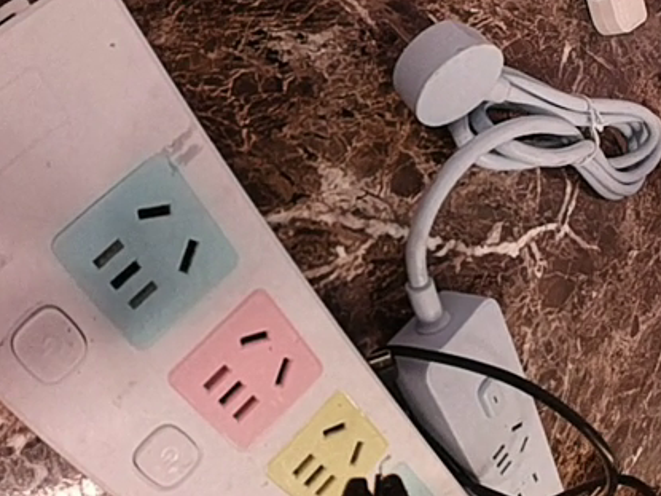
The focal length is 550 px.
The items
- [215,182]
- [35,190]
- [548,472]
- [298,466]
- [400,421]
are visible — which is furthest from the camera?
[548,472]

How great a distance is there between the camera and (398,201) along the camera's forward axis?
200 mm

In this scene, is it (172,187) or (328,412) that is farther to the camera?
(328,412)

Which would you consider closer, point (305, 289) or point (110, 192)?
point (110, 192)

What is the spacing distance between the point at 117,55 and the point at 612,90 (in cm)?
28.7

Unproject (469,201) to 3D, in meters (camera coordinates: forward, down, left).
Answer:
(0.223, -0.019, -0.058)

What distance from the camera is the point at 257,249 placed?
13.5cm

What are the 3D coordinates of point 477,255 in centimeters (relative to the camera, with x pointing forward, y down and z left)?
(23.0, 0.4, -6.3)

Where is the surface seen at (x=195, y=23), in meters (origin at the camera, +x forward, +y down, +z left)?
(0.148, -0.065, 0.040)

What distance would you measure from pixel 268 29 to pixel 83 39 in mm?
71

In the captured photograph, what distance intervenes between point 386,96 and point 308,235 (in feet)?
0.191

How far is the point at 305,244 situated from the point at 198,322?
59mm

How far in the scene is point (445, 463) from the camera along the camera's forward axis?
0.657ft

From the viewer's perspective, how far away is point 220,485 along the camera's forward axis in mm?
138

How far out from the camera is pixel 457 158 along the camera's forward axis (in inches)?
7.07

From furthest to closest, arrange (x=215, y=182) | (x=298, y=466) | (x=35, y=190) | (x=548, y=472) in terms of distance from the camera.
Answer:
(x=548, y=472), (x=298, y=466), (x=215, y=182), (x=35, y=190)

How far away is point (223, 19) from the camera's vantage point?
15.2 cm

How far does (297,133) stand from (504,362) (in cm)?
11.9

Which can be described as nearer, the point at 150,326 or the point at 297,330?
the point at 150,326

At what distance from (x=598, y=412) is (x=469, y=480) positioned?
17.3cm

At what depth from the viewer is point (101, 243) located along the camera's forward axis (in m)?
0.113

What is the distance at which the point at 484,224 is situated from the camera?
9.08 inches

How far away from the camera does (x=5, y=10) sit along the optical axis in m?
0.112
